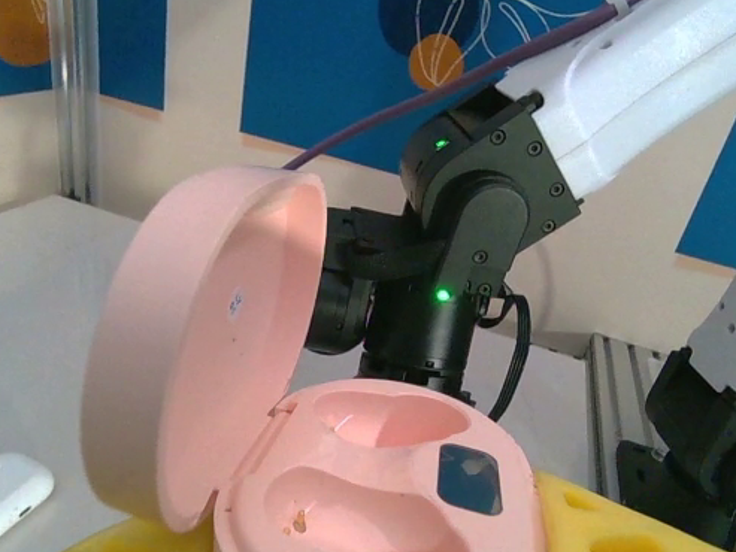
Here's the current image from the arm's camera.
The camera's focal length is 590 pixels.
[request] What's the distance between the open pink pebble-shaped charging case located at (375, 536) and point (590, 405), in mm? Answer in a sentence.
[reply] Taking depth into account, the open pink pebble-shaped charging case located at (375, 536) and point (590, 405) are 554 millimetres apart.
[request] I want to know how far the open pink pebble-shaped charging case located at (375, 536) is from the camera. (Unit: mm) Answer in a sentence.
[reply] Measured from the camera, the open pink pebble-shaped charging case located at (375, 536) is 75 millimetres away.
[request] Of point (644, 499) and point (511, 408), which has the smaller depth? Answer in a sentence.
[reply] Looking at point (644, 499) and point (511, 408), the camera sits closer to point (644, 499).
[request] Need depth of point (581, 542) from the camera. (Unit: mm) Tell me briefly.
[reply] Point (581, 542) appears at a camera distance of 73 millimetres.
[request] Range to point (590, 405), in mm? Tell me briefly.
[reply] In camera coordinates, point (590, 405) has a depth of 575 millimetres.
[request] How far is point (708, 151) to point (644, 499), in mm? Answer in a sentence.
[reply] The vector from point (708, 151) to point (644, 499) has a length of 374 millimetres.
